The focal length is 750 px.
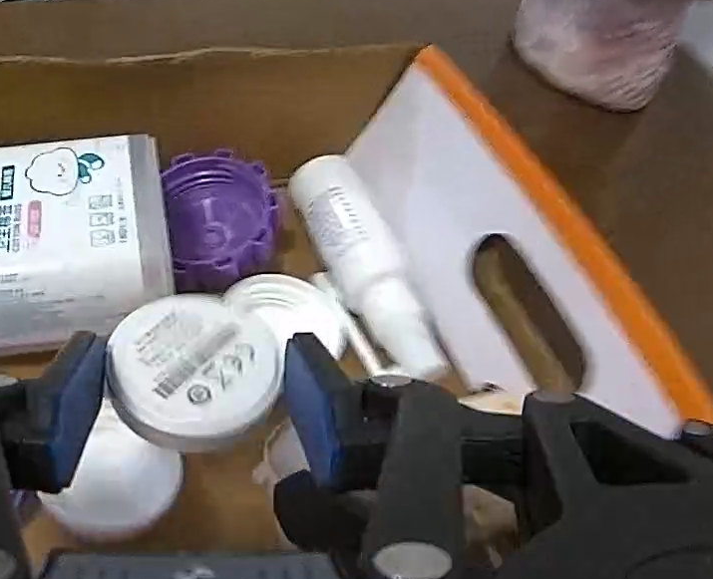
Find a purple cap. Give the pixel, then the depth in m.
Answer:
[218, 223], 0.252 m

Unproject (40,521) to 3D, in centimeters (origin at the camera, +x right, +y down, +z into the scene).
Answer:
(-8.2, 6.6, 18.3)

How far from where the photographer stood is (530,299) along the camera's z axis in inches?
10.00

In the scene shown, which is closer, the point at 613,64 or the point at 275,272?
the point at 275,272

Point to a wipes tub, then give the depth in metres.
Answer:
(26,243), 0.190 metres

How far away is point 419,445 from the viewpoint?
3.55 inches

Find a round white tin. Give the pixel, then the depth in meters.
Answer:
(195, 375), 0.134 meters

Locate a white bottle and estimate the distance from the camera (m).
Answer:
[356,243], 0.268 m

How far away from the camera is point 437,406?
10.2 centimetres

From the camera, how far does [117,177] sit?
208 millimetres

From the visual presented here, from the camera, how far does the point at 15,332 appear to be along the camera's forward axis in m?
0.195

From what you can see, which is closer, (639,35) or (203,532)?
(203,532)

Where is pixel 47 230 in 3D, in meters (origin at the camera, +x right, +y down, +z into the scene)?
(-0.085, -0.015, 0.193)

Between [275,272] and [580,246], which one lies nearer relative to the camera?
[580,246]

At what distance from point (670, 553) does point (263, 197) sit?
0.696 feet

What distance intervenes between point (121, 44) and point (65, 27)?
0.031 meters

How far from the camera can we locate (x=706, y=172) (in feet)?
1.483

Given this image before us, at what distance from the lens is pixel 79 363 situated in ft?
0.376

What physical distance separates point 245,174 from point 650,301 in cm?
20.8

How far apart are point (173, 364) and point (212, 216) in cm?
12.6

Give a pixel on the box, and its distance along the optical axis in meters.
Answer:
(506, 139), 0.259 meters

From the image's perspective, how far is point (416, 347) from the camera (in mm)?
252
